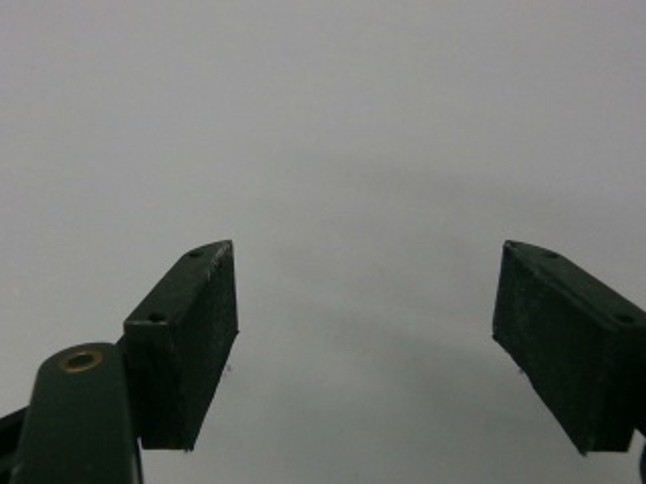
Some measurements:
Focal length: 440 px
Q: I'm trying to tell which is farther from the camera, the point at (178, 382) or the point at (368, 271).
A: Looks like the point at (368, 271).
Q: What's the distance to the point at (328, 392) from the camera position (centimetres)?
A: Somewhere near 12.6 cm.
Q: How far from the point at (368, 271) is the point at (328, 392) (centimetres)?
A: About 4.2 cm.
